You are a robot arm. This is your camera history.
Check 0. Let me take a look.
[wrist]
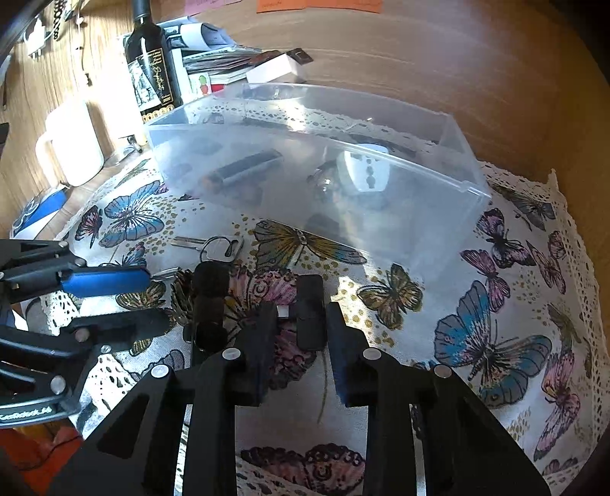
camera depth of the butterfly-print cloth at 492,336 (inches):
4
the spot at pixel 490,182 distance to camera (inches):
9
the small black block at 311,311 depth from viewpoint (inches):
5
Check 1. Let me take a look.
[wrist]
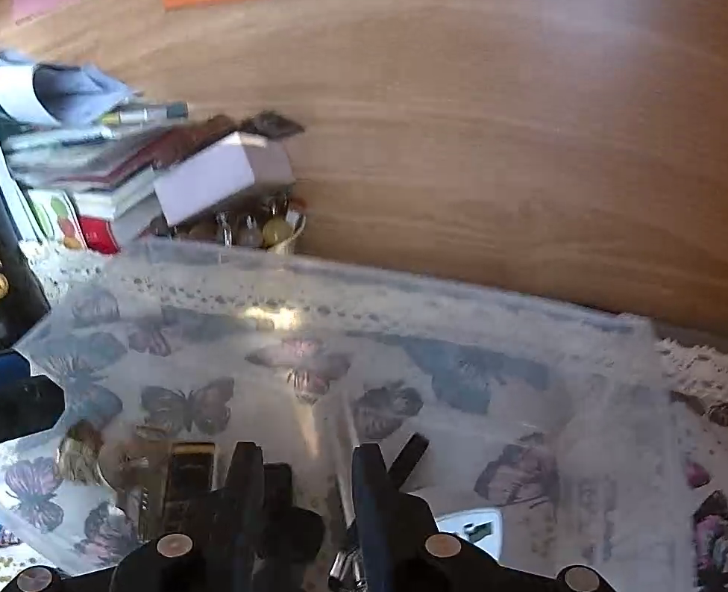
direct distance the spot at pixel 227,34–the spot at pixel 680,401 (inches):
15
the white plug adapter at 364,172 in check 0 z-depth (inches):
4
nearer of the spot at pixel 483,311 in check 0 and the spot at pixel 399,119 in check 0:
spot at pixel 483,311 in check 0
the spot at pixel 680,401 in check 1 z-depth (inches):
9
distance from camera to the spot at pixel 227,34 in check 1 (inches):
11
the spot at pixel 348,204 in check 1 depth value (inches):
13
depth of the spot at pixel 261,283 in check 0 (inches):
6
